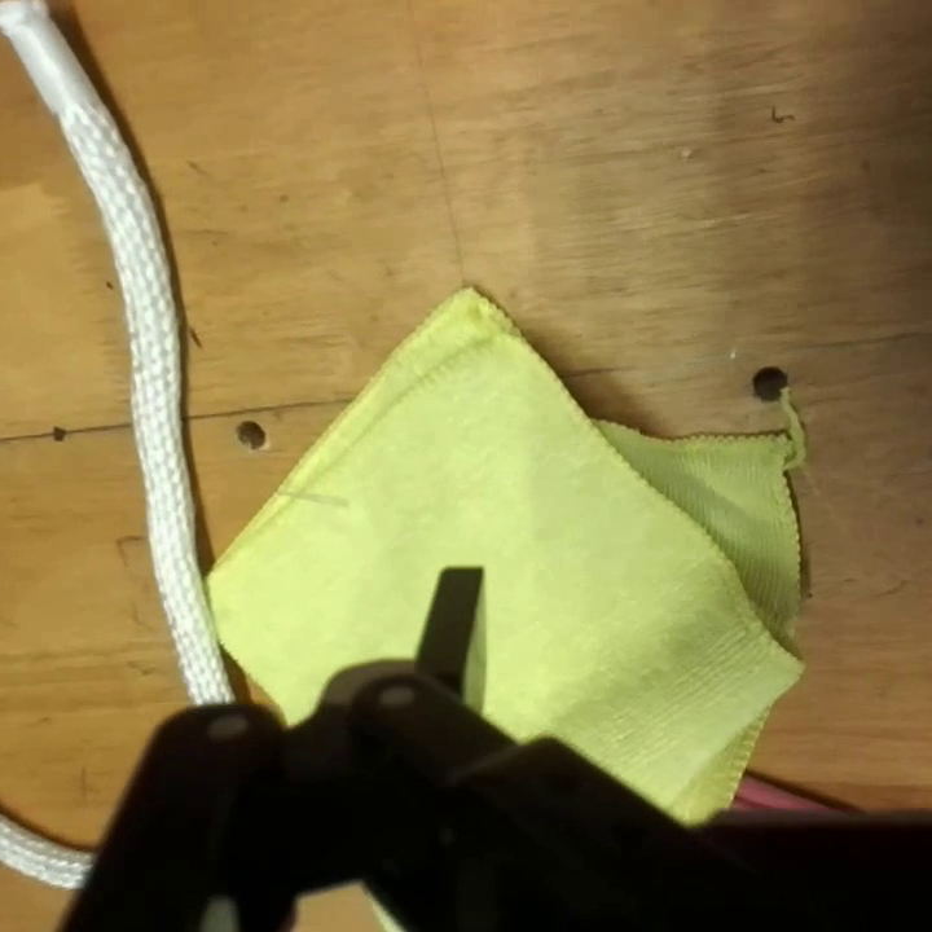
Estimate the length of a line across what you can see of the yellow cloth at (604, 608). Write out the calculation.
Real span ≈ 15.9 cm
Endpoints: (297, 467), (783, 690)
Span in the image = √((783 - 297)² + (690 - 467)²) = 535 px
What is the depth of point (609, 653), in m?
0.269
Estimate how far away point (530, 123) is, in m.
0.248
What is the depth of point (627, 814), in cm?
8.7
